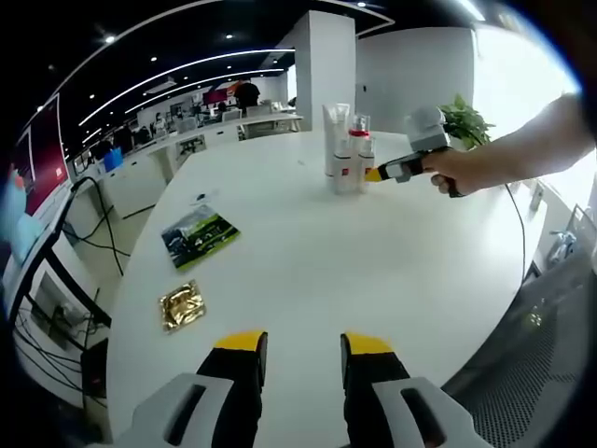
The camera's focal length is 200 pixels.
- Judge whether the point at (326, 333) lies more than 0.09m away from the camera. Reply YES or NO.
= YES
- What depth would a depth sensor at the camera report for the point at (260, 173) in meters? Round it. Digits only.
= 0.51
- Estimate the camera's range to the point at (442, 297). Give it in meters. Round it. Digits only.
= 0.20
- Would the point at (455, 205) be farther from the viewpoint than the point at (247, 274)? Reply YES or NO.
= YES
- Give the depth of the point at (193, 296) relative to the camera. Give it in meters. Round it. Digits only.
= 0.22
